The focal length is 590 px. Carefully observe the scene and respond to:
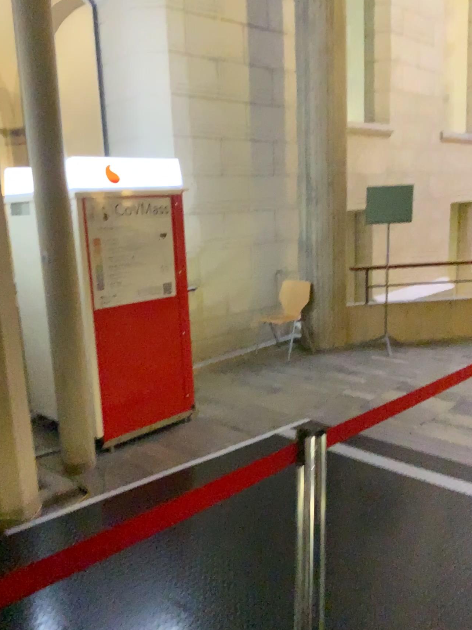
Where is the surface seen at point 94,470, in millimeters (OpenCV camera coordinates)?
(-933, 1025, 3843)

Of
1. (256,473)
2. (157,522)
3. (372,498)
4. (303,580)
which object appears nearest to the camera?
(157,522)

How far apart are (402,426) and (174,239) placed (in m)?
2.28

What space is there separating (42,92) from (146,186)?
38.4 inches

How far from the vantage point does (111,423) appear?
4.21m

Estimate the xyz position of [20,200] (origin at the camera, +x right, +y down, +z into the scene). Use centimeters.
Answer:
(-169, -89, 456)

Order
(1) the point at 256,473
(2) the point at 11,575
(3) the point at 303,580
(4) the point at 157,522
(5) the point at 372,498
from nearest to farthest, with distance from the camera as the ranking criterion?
(2) the point at 11,575, (4) the point at 157,522, (1) the point at 256,473, (3) the point at 303,580, (5) the point at 372,498

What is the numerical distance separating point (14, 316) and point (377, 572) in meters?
2.14

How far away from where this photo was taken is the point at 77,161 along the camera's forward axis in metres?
3.89

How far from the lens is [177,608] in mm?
2288

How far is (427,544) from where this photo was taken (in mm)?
2831

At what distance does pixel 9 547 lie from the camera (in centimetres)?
262

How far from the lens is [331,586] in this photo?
2425 millimetres

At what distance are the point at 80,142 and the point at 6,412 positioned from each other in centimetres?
216

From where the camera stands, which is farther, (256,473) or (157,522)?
(256,473)

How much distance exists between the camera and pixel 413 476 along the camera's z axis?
3.62m

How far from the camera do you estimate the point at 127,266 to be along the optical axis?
4.18 metres

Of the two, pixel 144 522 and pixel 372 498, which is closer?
pixel 144 522

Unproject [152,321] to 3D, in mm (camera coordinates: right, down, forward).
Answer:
(-631, 51, 4407)

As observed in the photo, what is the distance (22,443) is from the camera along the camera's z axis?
311 cm

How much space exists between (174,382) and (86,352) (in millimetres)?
988

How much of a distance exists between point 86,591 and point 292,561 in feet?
2.91
